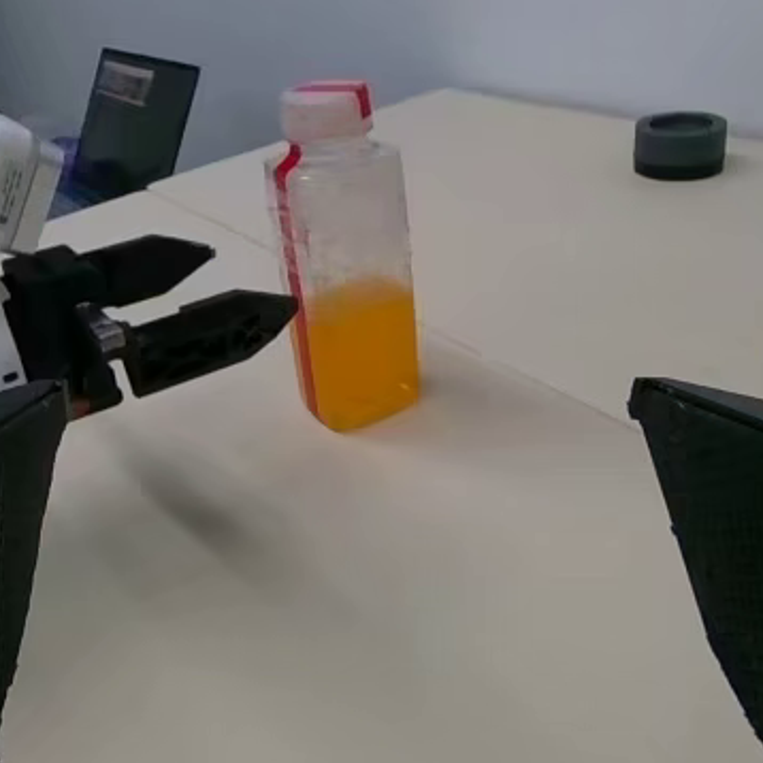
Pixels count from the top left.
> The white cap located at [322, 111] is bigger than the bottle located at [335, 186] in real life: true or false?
False.
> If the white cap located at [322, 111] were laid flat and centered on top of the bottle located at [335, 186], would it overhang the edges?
No.
